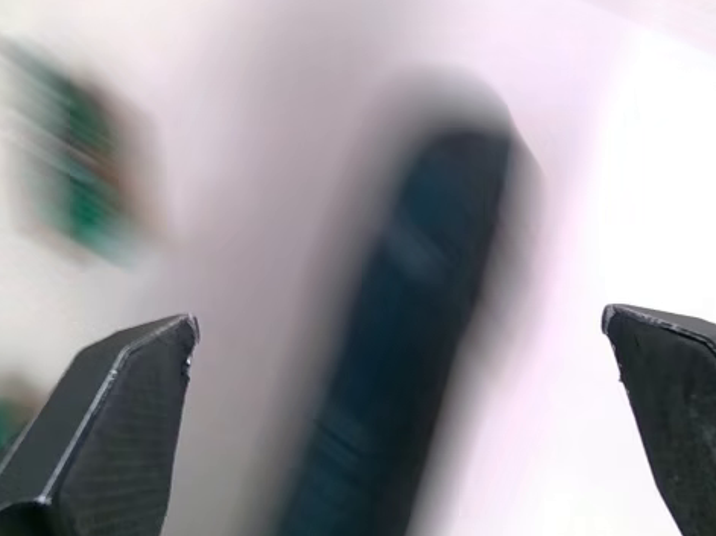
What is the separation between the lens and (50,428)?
0.07 m

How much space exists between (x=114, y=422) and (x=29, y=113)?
106 mm

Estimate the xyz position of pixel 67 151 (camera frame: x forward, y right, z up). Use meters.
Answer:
(0.143, -0.070, 0.028)

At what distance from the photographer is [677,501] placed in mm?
79

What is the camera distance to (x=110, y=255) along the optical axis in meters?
0.14

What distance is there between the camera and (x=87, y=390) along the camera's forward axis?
70 mm

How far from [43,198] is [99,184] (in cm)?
1.4

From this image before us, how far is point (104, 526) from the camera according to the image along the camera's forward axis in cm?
6.5

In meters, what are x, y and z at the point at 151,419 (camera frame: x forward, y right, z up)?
(0.080, -0.028, -0.021)

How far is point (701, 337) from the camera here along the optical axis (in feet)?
0.25

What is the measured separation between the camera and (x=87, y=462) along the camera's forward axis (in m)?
0.06

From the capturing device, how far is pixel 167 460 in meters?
0.09

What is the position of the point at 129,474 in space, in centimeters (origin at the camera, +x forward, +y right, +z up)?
(7.2, -2.8, -2.5)

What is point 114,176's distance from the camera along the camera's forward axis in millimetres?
143
